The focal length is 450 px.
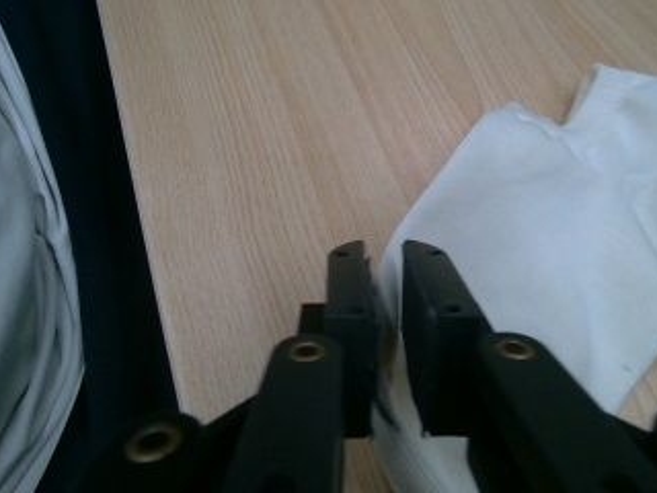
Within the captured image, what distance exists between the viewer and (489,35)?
17.9 cm

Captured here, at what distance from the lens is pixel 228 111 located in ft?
0.518

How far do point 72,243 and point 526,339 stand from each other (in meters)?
0.172

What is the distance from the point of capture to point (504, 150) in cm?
14.1

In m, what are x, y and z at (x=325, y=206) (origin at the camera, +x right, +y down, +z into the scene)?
(-0.001, -0.013, 0.144)

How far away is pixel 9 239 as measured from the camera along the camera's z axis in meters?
0.167

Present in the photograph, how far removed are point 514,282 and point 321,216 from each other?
0.061 meters

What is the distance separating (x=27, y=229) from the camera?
0.566 ft

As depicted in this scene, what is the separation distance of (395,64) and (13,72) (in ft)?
0.523

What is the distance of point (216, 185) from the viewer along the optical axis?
14.6cm

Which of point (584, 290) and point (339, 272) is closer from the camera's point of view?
point (339, 272)

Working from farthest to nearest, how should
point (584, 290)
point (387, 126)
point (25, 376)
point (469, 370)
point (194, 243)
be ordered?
1. point (25, 376)
2. point (387, 126)
3. point (194, 243)
4. point (584, 290)
5. point (469, 370)

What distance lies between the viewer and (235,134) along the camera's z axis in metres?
0.154

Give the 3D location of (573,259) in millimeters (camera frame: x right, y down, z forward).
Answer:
(69, 4, 122)

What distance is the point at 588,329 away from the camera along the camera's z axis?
4.39 inches

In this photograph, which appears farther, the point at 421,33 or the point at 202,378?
the point at 421,33

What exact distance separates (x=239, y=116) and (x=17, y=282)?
10.2 centimetres
